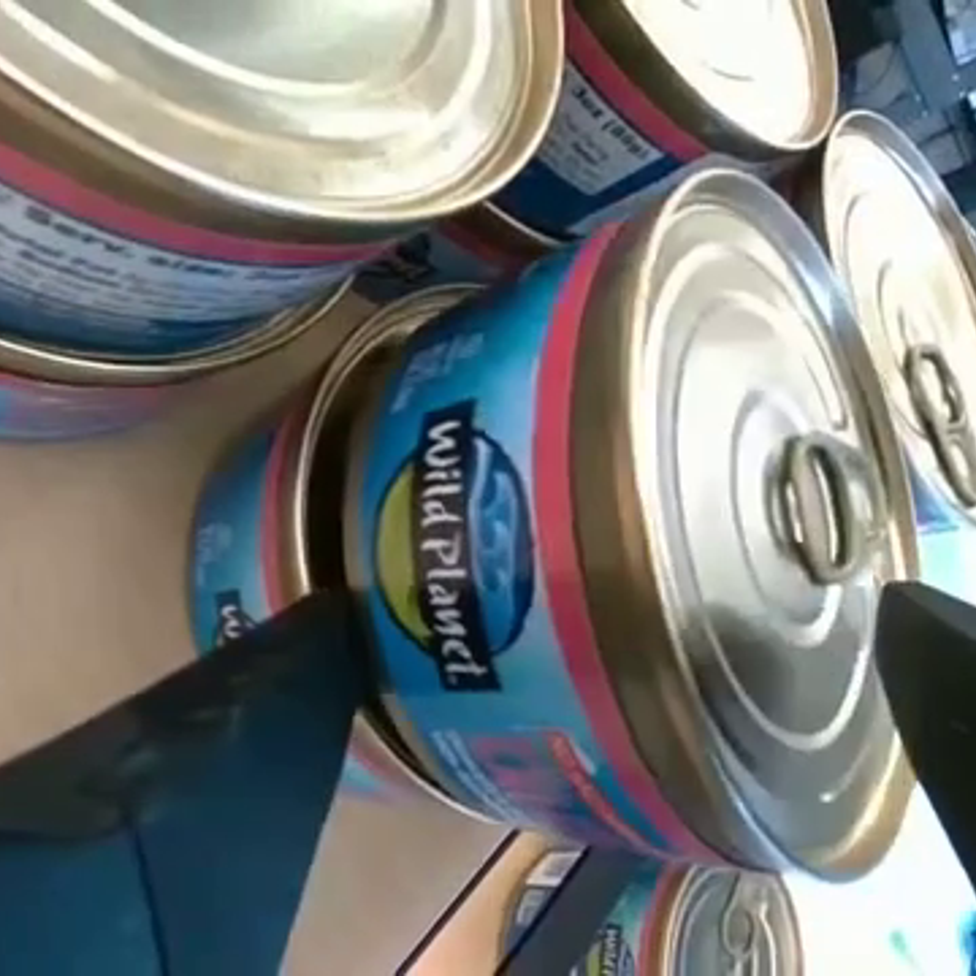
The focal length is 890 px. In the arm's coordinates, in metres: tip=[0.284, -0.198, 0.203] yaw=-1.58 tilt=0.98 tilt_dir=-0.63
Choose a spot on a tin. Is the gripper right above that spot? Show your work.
Tin: pixel (698, 79)
Spot straight below the gripper: (612, 641)
Error right in the image ≈ 0.011 m
Error up in the image ≈ 0.089 m
Image right, in the arm's axes = (cos(yaw), sin(yaw)) = (cos(-1.58), sin(-1.58)) = (-0.009, -1.000)
Image up, in the arm's axes = (-sin(yaw), cos(yaw)) = (1.000, -0.009)
Move = error right × image right + error up × image up = 0.011 × (-0.009, -1.000) + 0.089 × (1.000, -0.009) = (0.089, -0.012) m
New position = tip + move = (0.284, -0.198) + (0.089, -0.012) = (0.373, -0.210) m
Distance to move = √(0.089² + (-0.012)²) = 0.090 m
Lined up (within 0.02 m)? 0.090 ≥ 0.02, so no
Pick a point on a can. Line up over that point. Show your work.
Can: pixel (624, 554)
Spot straight below the gripper: (612, 641)
Error right in the image ≈ -0.015 m
Error up in the image ≈ 0.004 m
Image right, in the arm's axes = (cos(yaw), sin(yaw)) = (cos(-1.58), sin(-1.58)) = (-0.009, -1.000)
Image up, in the arm's axes = (-sin(yaw), cos(yaw)) = (1.000, -0.009)
Move = error right × image right + error up × image up = -0.015 × (-0.009, -1.000) + 0.004 × (1.000, -0.009) = (0.004, 0.015) m
New position = tip + move = (0.284, -0.198) + (0.004, 0.015) = (0.288, -0.183) m
Distance to move = √(0.004² + 0.015²) = 0.016 m
Lined up before moving (within 0.02 m)? 0.016 < 0.02, so yes
